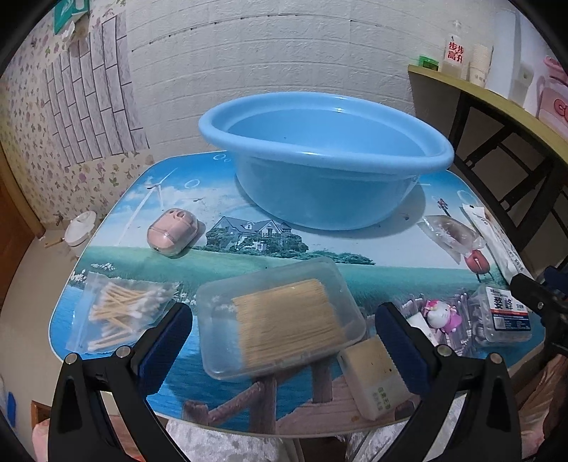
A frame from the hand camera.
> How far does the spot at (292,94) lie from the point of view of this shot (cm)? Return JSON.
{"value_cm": 27.0}
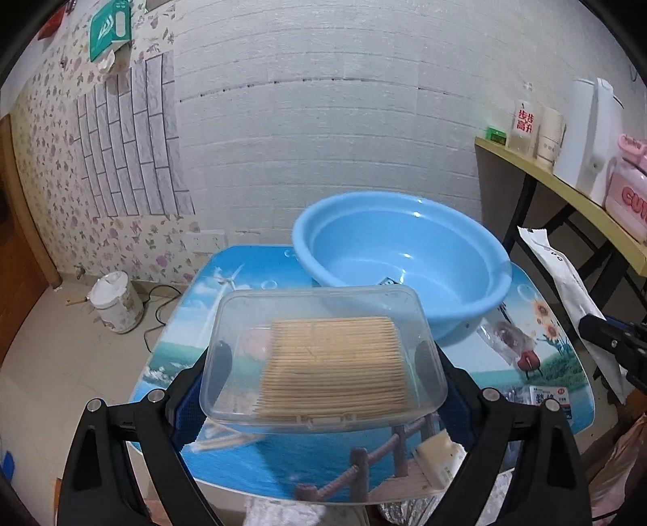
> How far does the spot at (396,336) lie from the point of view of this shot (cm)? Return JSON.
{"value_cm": 10.2}
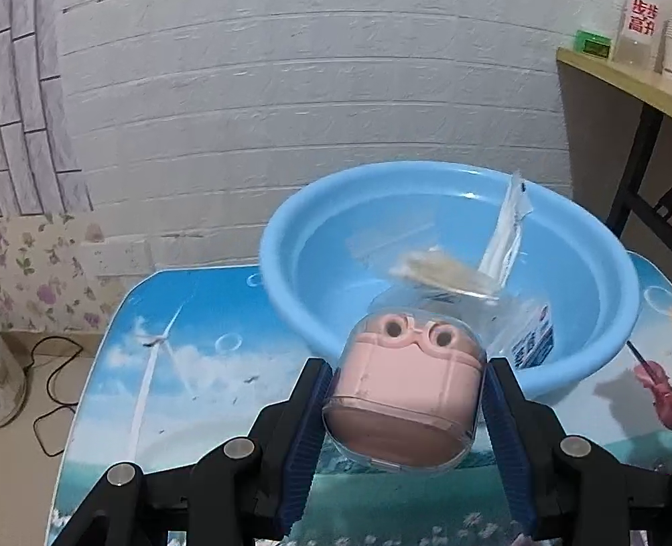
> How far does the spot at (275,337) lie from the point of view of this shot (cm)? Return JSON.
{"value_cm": 32.7}
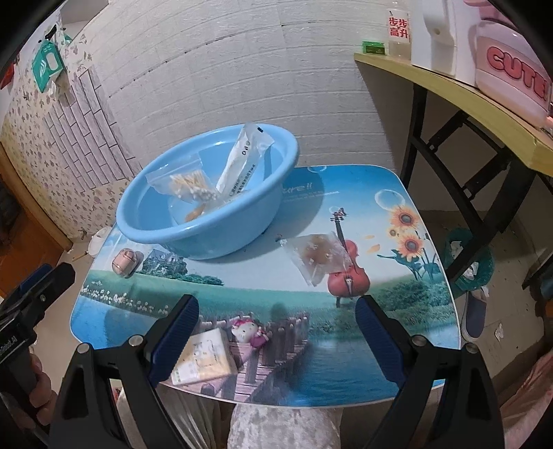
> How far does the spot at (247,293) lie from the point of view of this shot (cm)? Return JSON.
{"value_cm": 22.6}
